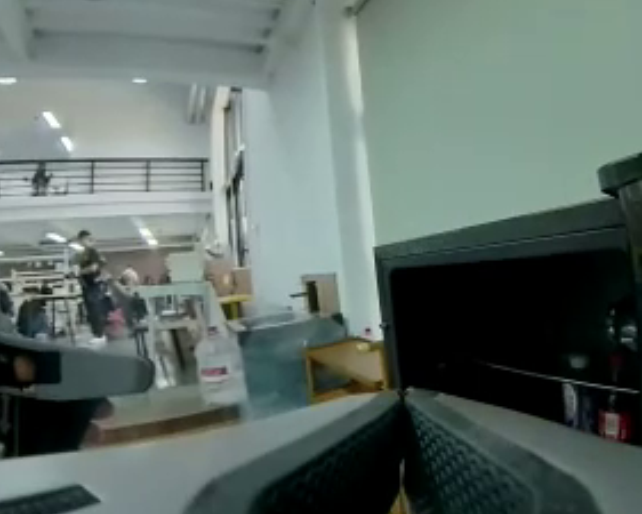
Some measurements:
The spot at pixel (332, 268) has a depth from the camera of 1.94 m.
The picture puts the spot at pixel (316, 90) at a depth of 1.98 m.
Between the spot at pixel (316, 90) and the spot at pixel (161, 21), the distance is 1.49 m.
